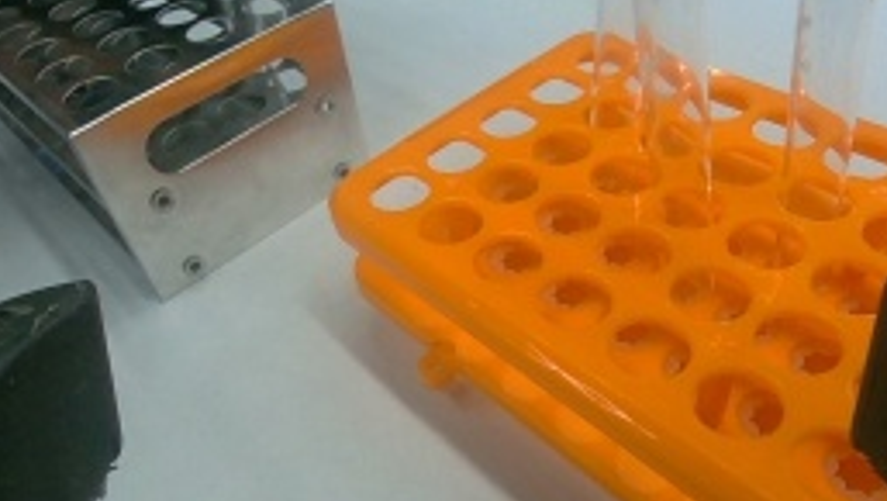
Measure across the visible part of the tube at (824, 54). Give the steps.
Real size ≈ 1.5 cm
Edge pixels: (796, 51), (864, 60)
Apparent size = √((864 − 796)² + (60 − 51)²) = 69 px
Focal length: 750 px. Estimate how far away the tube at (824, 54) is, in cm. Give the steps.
Depth = focal length × real size / apparent size = 750 × 1.5 / 69 = 16.3 cm
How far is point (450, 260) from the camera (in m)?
0.196
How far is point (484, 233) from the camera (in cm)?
20.1
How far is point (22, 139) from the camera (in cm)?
35.0
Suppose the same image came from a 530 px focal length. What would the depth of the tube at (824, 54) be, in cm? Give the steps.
Depth = focal length × real size / apparent size = 530 × 1.5 / 69 = 11.5 cm
